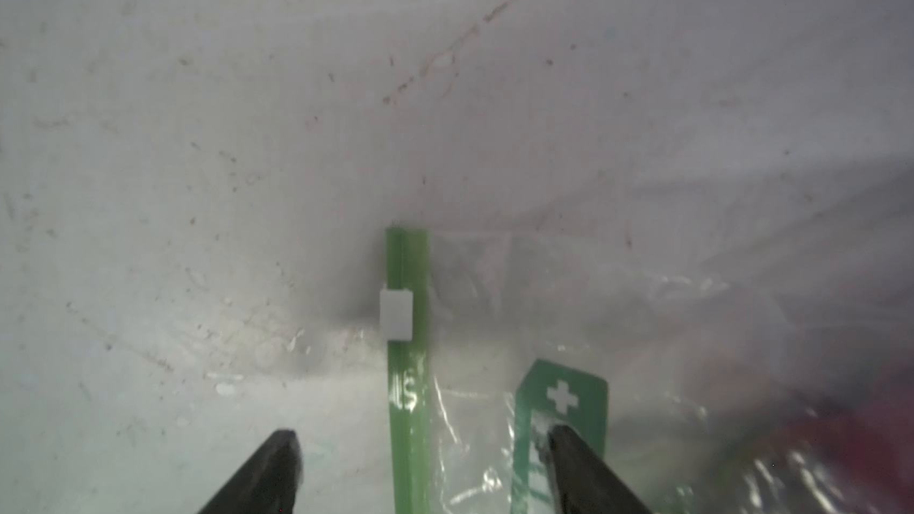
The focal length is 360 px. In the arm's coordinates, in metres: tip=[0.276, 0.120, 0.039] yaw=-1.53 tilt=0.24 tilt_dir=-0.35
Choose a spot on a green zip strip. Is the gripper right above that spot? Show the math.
Green zip strip: at (408, 463)
Where the gripper would land: (414, 381)
Offset right in the image ≈ -0.002 m
Offset up in the image ≈ -0.032 m
Image right, in the arm's axes = (cos(yaw), sin(yaw)) = (cos(-1.53), sin(-1.53)) = (0.041, -0.999)
Image up, in the arm's axes = (-sin(yaw), cos(yaw)) = (0.999, 0.041)
Move = offset right · image right + offset up · image up = -0.002 · (0.041, -0.999) + (-0.032) · (0.999, 0.041) = (-0.032, 0.001) m
Goal = tip + move = (0.276, 0.120) + (-0.032, 0.001) = (0.244, 0.121) m
Length of the move = √((-0.032)² + 0.001²) = 0.032 m
Lined up (within 0.02 m)? 0.032 ≥ 0.02, so no
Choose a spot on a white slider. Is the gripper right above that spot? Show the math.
White slider: at (397, 315)
Where the gripper would land: (414, 381)
Offset right in the image ≈ -0.006 m
Offset up in the image ≈ 0.024 m
Image right, in the arm's axes = (cos(yaw), sin(yaw)) = (cos(-1.53), sin(-1.53)) = (0.041, -0.999)
Image up, in the arm's axes = (-sin(yaw), cos(yaw)) = (0.999, 0.041)
Move = offset right · image right + offset up · image up = -0.006 · (0.041, -0.999) + 0.024 · (0.999, 0.041) = (0.024, 0.007) m
Goal = tip + move = (0.276, 0.120) + (0.024, 0.007) = (0.300, 0.127) m
Length of the move = √(0.024² + 0.007²) = 0.025 m
Lined up (within 0.02 m)? 0.025 ≥ 0.02, so no
